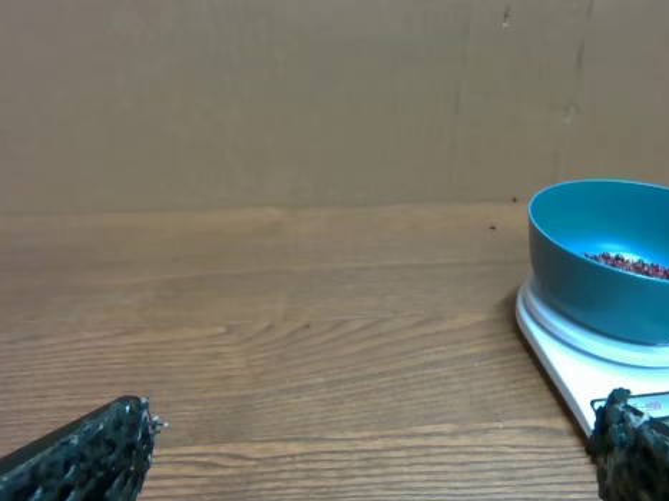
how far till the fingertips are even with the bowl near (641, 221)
about 31.0 centimetres

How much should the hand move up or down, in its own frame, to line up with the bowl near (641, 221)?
down: 7.7 centimetres

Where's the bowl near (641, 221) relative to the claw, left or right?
right

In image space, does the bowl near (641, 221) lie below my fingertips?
no

